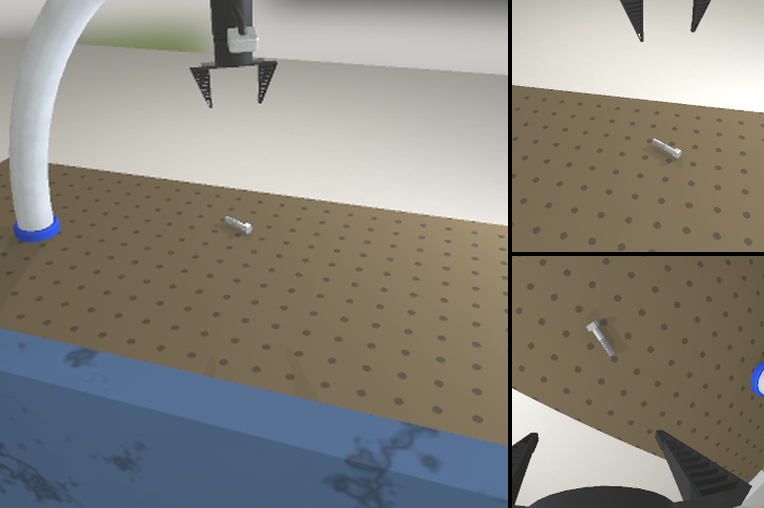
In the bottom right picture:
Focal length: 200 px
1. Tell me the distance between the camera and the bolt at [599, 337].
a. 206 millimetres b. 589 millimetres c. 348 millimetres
c
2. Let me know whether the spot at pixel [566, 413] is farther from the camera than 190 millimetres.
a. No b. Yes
b
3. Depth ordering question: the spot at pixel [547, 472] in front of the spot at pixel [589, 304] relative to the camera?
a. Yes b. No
b
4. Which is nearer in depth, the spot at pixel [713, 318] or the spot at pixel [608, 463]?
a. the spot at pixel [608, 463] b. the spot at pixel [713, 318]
b
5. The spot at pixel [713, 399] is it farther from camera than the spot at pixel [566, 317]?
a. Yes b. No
a
